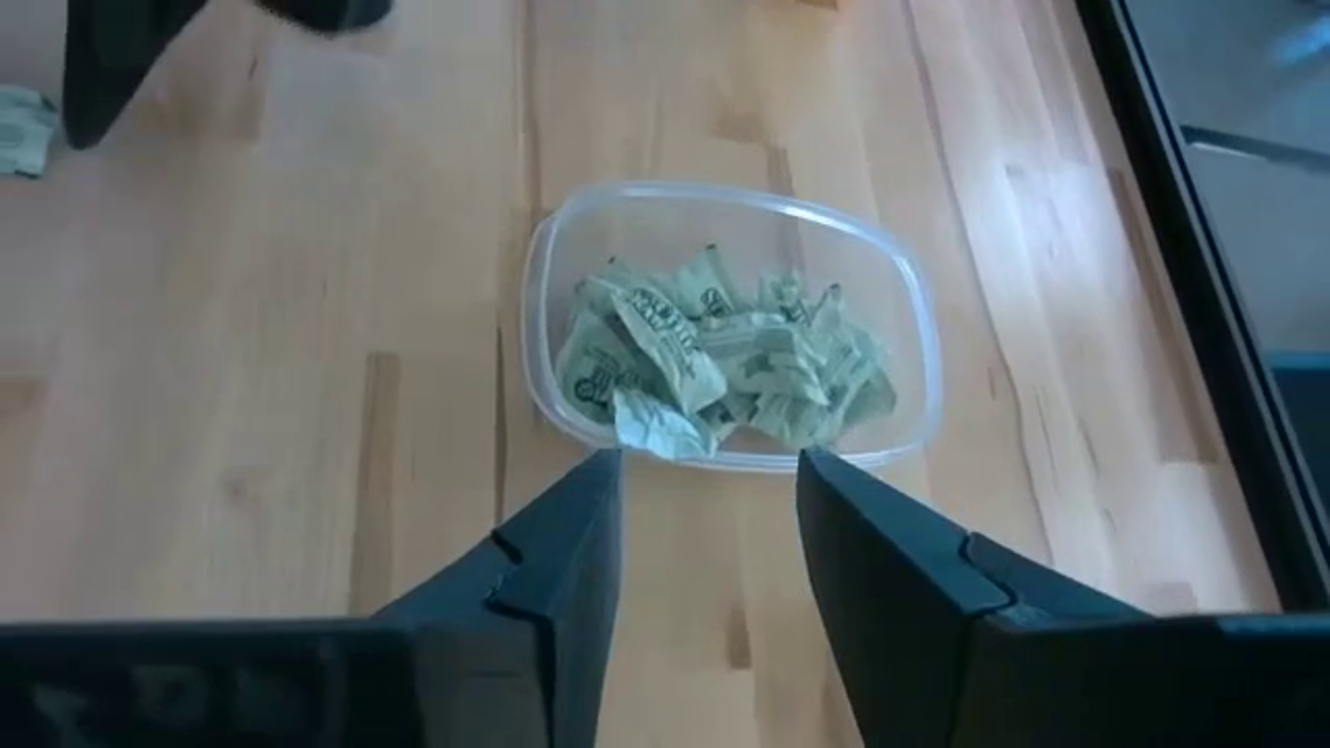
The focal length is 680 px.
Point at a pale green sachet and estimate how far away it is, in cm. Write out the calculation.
Position in the image: (657, 429)
Edge pixels: (613, 412), (716, 446)
Apparent span = sqrt((716 - 613)**2 + (446 - 412)**2) = 108 px
Physical span ~ 3.3 cm
Depth = focal length * physical span / apparent span = 680 * 3.3 / 108 = 20.8 cm
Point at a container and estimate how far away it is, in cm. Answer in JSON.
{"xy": [792, 237], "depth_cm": 30.0}
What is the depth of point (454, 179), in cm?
26.1
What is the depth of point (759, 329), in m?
0.24
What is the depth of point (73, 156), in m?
0.22
